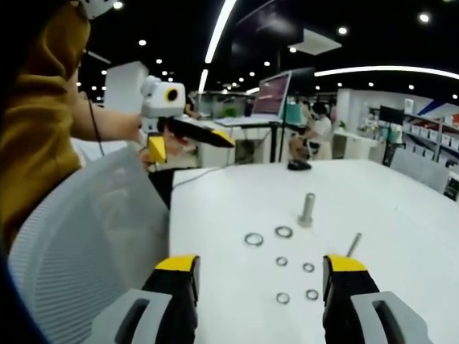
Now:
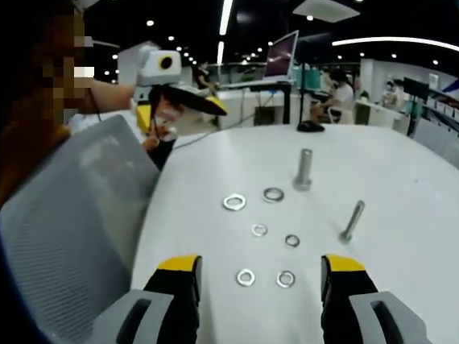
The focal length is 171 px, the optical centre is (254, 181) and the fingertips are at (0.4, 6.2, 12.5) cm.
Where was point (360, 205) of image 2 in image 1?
[358, 236]
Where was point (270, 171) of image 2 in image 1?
[275, 210]
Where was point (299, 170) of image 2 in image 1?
[304, 211]
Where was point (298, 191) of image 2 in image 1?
[303, 228]
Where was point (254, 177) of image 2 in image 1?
[262, 216]
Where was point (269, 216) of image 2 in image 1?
[282, 250]
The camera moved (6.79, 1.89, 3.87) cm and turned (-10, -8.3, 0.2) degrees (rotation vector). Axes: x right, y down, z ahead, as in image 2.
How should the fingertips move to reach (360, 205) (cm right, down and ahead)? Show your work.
In image 1: (358, 236)
Lens distortion: too large to triangulate
Depth by eye ≈ 15.3 cm
Right of the camera ≈ 11.0 cm
Down from the camera ≈ 2.5 cm
Offset = (right, down, depth) - fingertips = (11.0, 2.5, 15.3) - (0.4, 6.2, 12.5) = (10.6, -3.7, 2.8) cm
Between the fingers? no
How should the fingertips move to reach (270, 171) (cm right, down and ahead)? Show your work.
In image 1: (275, 210)
Lens distortion: small
Corrected for the turn = (275, 210) rotated by (10, 8.3, -0.2) degrees = (300, 180)
Parallax in x = 300 - 270 = 30 px
Pixels from centre = 300 - 254 = 46 px
Depth = (focal length × move right - pixels from centre × move ahead) / parallax = (171 × 6.79 - 46 × 3.87) / 30 = (1161.09 - 178.02) / 30 = 983.07 / 30 = 32.8 cm
Right of the camera = (x - centre x) × depth / focal length = (270 - 254) × 32.8 / 171 = 3.1 cm
Down from the camera = (y - centre y) × depth / focal length = (171 - 181) × 32.8 / 171 = -1.9 cm
Offset = (right, down, depth) - fingertips = (3.1, -1.9, 32.8) - (0.4, 6.2, 12.5) = (2.7, -8.1, 20.3) cm
Between the fingers? no
